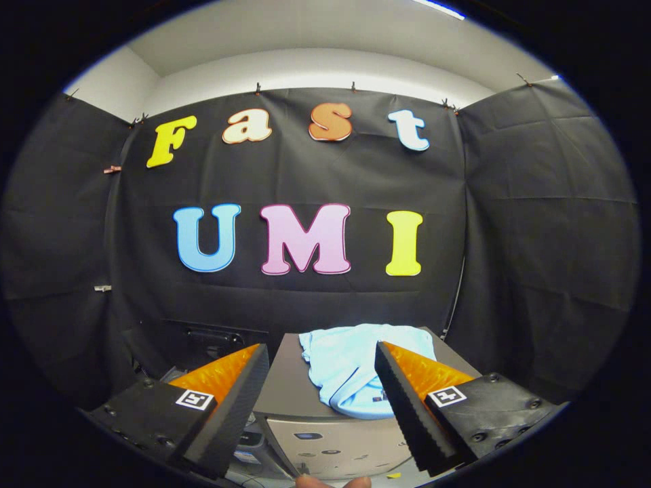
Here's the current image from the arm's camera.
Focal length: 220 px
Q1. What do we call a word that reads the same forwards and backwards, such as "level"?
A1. It is called a palindrome.

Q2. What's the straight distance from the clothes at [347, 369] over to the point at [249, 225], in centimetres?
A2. approx. 69.8 centimetres

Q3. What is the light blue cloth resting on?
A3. A grey box-shaped cabinet

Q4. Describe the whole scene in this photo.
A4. A fisheye view shows two gripper jaws with orange parts reaching toward a light blue cloth on a grey box-shaped cabinet. Behind it hangs a black fabric backdrop with colourful letters spelling "Fast UMI".

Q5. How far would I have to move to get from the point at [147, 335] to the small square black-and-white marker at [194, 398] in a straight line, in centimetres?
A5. approx. 120.3 centimetres

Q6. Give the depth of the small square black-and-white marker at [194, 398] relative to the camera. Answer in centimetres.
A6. approx. 5.5 centimetres

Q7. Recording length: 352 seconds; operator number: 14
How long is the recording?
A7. The recording is 352 seconds long.

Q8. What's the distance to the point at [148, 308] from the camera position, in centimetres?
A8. approx. 76.8 centimetres

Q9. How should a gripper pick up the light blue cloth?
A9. Pinch a fold and lift gently

